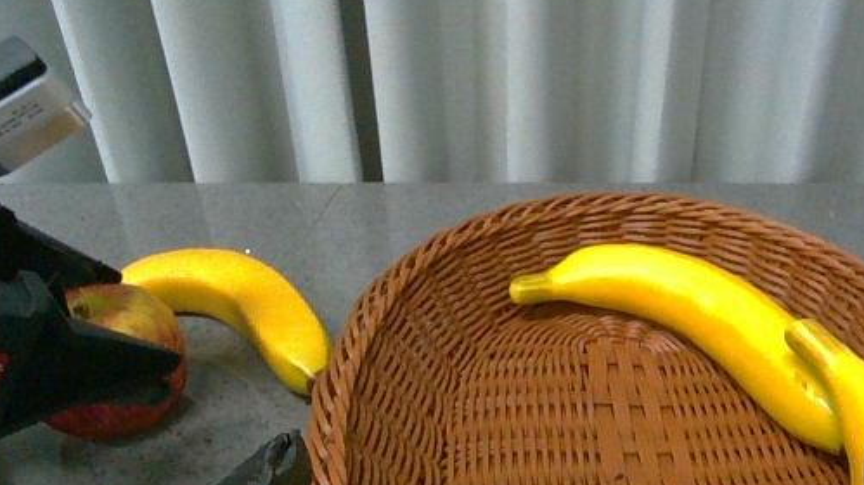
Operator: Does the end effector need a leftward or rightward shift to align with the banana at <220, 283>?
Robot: Left.
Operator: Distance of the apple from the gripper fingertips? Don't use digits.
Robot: Twelve inches.
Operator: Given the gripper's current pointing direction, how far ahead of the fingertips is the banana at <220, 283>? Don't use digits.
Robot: Eleven inches.
